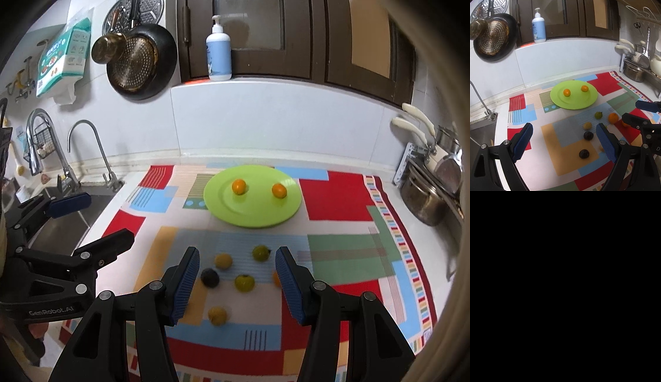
[request] From this vantage point, how far off is the green plate at (218, 206) in centimetres?
[reply] 37.5 cm
[request] From this vantage point, how far off is the green fruit at (244, 283) in centimetres?
[reply] 23.7 cm
[request] From this vantage point, how far off is pixel (381, 291) in centimetres?
[reply] 21.4 cm
[request] From this vantage point, how far off is pixel (257, 101) in centimetres?
[reply] 39.0 cm
[request] From this vantage point, how far off is pixel (246, 61) in centimetres?
[reply] 37.5 cm
